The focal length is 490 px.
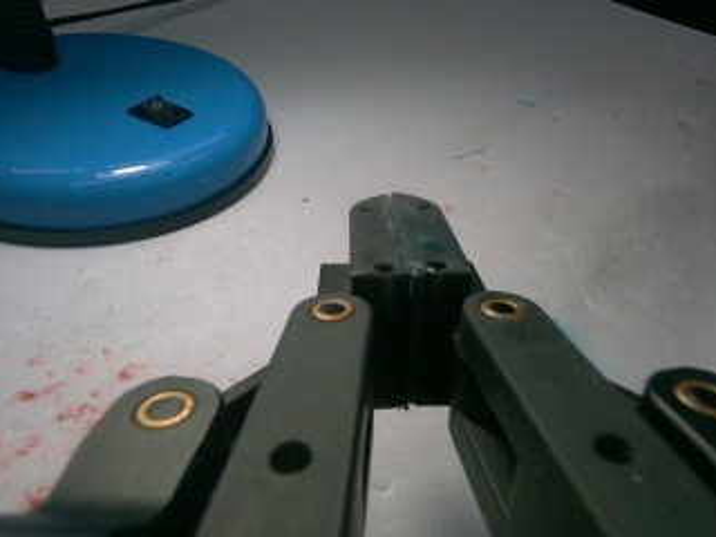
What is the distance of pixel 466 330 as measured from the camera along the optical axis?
0.250 ft

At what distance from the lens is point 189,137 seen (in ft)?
0.63

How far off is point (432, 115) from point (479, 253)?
11.9cm

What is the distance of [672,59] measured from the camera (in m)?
0.41

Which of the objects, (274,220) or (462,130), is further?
(462,130)

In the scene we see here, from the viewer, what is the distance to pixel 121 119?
192 mm

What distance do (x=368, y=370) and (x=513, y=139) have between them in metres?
0.24

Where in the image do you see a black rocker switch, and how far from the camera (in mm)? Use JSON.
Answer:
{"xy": [162, 110], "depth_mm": 200}

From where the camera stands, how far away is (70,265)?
168mm

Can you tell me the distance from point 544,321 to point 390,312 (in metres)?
0.03

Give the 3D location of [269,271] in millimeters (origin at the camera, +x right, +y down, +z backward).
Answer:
(-32, 1, -177)

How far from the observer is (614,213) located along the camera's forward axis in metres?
0.23

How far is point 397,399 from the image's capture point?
0.09 m

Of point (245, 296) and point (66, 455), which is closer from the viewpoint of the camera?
point (66, 455)

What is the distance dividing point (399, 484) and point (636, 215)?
0.18 meters

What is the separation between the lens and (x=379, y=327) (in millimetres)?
89

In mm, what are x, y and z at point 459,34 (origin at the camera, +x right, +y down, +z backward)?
(83, -190, -392)

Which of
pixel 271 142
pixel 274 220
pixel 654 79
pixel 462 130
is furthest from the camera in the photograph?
pixel 654 79
